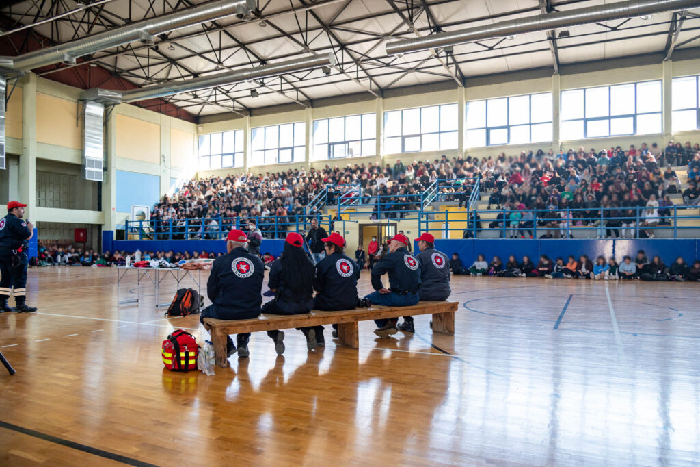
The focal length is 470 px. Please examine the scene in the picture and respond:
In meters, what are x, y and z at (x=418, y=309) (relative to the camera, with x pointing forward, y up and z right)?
(6.17, -1.00, 0.90)

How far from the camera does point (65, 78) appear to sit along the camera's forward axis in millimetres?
26219

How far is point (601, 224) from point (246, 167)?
22.9 m

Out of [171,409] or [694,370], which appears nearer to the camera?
[171,409]

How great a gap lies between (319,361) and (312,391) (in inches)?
42.2

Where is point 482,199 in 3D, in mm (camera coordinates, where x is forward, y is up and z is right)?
(21469, 1539, 6018)

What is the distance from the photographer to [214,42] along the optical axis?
23.4 m

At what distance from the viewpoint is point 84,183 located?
94.7ft

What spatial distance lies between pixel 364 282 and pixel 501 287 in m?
4.10

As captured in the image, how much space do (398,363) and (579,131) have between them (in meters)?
22.5

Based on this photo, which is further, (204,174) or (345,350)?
(204,174)

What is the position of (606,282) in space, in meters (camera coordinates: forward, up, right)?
(14.62, -1.51, 7.95)

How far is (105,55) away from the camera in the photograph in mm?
23672

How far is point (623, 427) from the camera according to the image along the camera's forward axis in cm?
325

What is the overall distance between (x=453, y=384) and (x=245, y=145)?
30.3 meters

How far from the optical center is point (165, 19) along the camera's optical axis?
653 inches

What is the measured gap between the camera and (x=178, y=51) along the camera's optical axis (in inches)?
955

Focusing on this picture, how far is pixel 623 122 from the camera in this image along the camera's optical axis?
2281 centimetres

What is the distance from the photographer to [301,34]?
2053 centimetres

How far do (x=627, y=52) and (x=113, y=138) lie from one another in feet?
92.0

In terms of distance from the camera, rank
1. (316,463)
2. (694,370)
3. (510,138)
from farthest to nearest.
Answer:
(510,138) → (694,370) → (316,463)

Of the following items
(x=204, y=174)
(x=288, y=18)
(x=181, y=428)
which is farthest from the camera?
(x=204, y=174)

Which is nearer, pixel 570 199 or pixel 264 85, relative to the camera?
pixel 570 199
